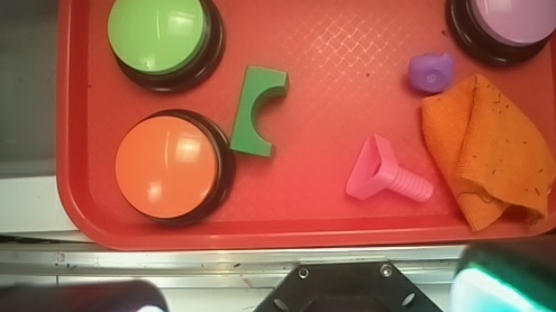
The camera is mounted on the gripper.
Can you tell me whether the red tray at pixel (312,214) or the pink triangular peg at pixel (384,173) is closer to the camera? the pink triangular peg
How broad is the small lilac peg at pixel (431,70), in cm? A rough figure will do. around 3 centimetres
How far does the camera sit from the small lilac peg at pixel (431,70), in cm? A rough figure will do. around 26 centimetres
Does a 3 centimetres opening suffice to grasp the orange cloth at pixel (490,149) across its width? no
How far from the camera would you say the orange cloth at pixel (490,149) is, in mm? around 254 millimetres
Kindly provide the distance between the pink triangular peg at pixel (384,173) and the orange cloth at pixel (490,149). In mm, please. around 78 millimetres
